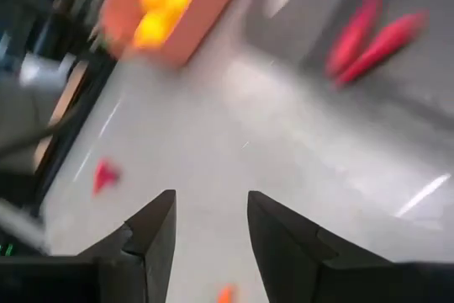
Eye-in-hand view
Input: relative position of the red pepper at (x=345, y=53) wrt fingertips in gripper coords
Output: Right: 0.108 m, then up: 0.054 m, then forward: 0.123 m.
